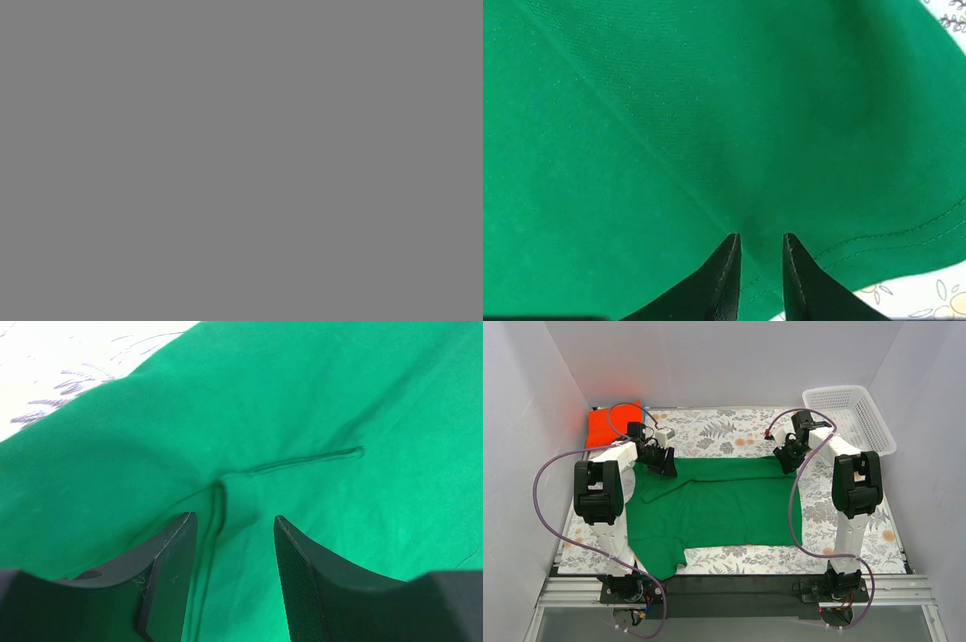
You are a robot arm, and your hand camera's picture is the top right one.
Query: Along the approach axis only, how far from the fingertips to the green cloth at <630, 81> in millimeters? A rough figure will do.
Result: 43mm.
Query: If you want to line up with the green cloth at <630, 81>, is it a left or a right move?
Result: Left.
